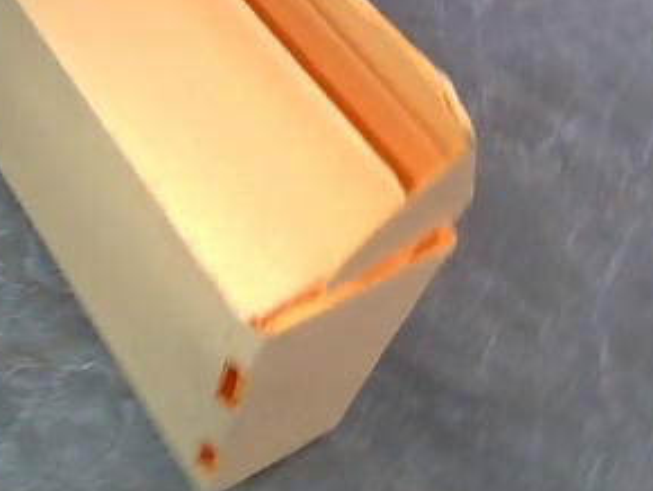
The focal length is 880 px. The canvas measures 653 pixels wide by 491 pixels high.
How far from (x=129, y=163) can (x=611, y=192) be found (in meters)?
0.20

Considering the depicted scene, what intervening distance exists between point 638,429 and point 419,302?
75 millimetres

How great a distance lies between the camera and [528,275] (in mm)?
282

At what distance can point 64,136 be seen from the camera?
7.17 inches

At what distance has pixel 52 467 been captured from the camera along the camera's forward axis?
0.24 metres

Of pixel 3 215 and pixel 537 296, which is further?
pixel 537 296

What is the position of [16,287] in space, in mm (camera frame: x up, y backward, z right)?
(-11, -252, -87)

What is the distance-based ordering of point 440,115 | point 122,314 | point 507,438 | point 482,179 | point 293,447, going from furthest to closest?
point 482,179 > point 507,438 > point 293,447 > point 122,314 > point 440,115

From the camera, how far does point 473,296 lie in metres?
0.28

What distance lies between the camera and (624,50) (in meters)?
0.33

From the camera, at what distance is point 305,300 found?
0.15 meters

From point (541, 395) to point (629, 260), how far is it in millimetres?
58

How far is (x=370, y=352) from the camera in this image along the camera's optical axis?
19.4cm

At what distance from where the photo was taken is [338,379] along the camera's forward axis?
0.20 meters

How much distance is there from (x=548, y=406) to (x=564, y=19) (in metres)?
0.15

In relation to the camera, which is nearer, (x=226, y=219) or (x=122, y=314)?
(x=226, y=219)

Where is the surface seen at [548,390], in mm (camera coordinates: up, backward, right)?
(-43, -269, 66)

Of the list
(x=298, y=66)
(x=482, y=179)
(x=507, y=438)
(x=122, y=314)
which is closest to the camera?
(x=298, y=66)

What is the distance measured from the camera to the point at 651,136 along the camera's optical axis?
31.2 cm

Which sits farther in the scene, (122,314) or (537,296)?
(537,296)

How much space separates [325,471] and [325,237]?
118 millimetres

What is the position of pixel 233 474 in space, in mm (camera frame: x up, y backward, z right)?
(-56, -226, -23)

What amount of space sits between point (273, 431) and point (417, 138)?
0.09 meters
